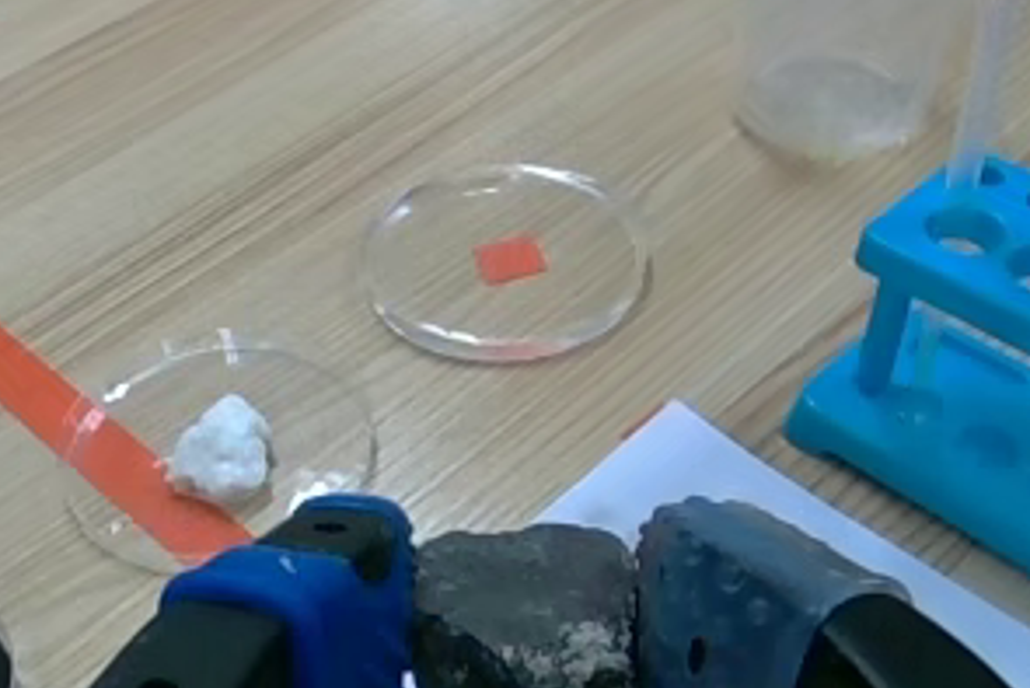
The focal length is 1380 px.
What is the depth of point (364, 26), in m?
0.548
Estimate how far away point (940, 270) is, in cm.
32.0
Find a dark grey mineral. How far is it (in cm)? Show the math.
Position in the image: (521, 626)
Opposite edges: (413, 646), (633, 646)
Apparent size = 633 − 413 = 220 px
Physical size ≈ 2.2 cm
Depth = focal length × physical size ÷ apparent size = 1380 × 2.2 ÷ 220 = 13.8 cm
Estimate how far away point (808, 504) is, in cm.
37.1
